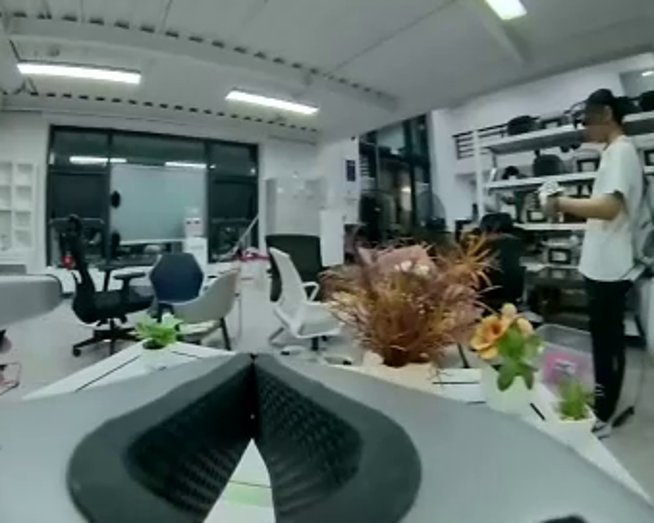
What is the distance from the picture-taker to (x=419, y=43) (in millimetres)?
2511

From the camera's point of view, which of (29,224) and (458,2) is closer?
(458,2)

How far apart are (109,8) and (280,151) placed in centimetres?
344.4

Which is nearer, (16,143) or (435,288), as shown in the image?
(435,288)

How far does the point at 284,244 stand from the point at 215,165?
2.892 metres

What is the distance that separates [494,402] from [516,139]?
3.036 meters

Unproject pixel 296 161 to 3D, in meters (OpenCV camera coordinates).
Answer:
(-0.499, -1.740, 4.866)

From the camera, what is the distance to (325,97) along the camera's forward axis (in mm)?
3728

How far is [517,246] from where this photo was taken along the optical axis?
261.5 cm

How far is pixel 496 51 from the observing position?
257.0 cm

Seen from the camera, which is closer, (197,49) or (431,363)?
(431,363)

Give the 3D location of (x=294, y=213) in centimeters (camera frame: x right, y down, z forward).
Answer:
(-52.6, -79.1, 475.2)

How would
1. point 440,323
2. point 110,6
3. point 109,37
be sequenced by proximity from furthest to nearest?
point 109,37 → point 110,6 → point 440,323

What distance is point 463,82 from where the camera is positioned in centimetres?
321.5

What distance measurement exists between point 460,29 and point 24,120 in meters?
5.536

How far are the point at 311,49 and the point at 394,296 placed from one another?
3115mm

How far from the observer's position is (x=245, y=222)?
15.949 ft

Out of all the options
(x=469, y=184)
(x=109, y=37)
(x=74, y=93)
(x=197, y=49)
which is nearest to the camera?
(x=109, y=37)

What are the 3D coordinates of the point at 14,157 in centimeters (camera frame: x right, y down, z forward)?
(-422.5, -130.4, 238.7)

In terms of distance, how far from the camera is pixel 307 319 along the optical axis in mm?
1791

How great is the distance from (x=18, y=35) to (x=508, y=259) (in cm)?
485.1

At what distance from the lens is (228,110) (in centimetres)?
396.1

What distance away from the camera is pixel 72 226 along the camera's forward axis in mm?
1638
